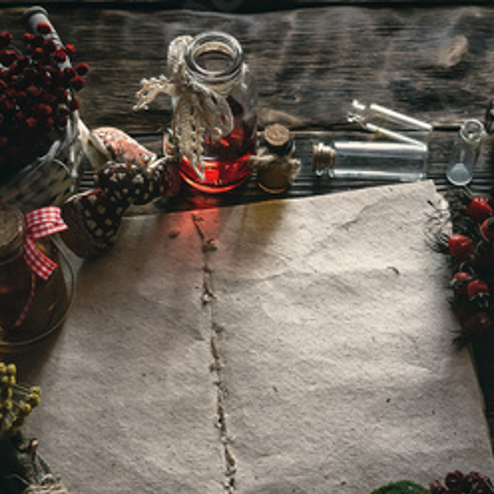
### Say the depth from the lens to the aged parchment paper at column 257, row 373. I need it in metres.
It's 1.023 metres away.

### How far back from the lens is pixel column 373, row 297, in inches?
It's roughly 41.3 inches from the lens.

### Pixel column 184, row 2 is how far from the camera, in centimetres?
It's 113.7 centimetres away.

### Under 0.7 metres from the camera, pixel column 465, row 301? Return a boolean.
False

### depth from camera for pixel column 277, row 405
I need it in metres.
1.013 metres, roughly.

